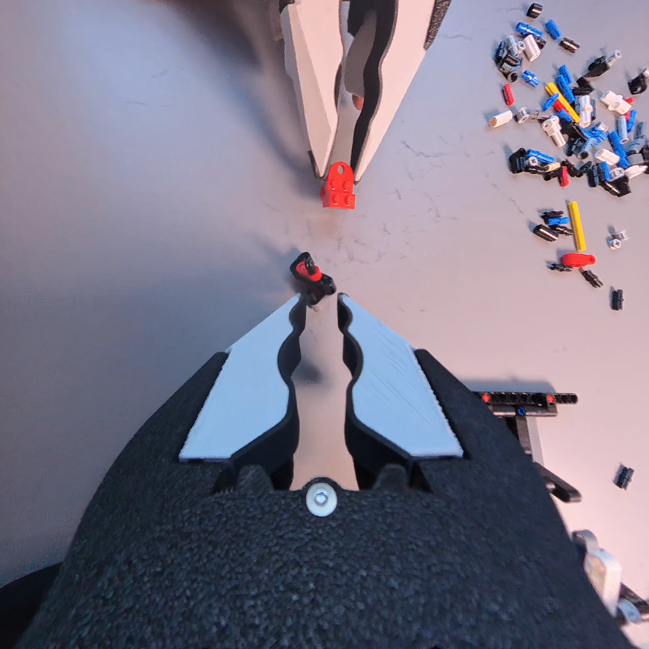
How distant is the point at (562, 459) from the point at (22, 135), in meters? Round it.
0.38
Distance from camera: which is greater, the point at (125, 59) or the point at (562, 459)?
point at (562, 459)
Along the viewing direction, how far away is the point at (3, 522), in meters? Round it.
0.12
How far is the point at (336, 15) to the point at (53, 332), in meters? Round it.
0.19
